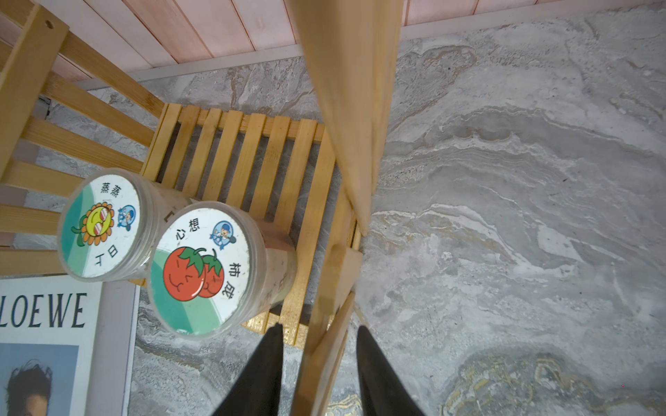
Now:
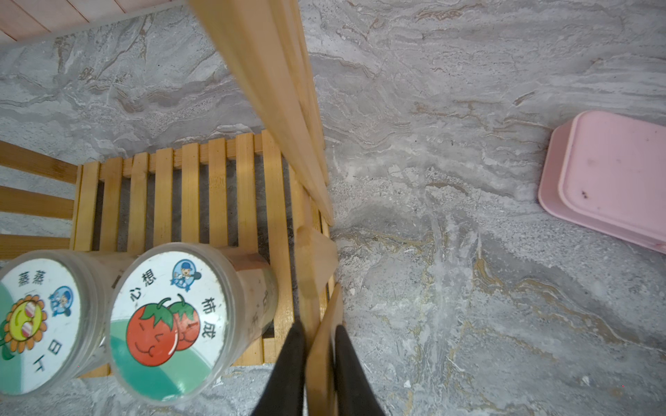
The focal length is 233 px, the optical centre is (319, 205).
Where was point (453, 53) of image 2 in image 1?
out of view
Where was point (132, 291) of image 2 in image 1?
moved
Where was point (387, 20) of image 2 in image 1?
out of view
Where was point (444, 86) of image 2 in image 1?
out of view
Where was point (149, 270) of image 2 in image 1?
moved
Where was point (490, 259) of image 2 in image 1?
out of view
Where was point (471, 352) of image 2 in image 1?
out of view
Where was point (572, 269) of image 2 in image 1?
out of view
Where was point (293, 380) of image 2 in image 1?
on the gripper
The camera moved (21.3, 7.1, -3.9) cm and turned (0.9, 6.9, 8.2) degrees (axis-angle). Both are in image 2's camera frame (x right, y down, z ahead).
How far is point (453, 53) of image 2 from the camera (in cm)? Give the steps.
Match in image 1: out of view, so can't triangulate
Estimated depth ≈ 26.3 cm
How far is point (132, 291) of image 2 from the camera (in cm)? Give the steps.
Match in image 1: it moved, so can't triangulate
Estimated depth ≈ 14.1 cm
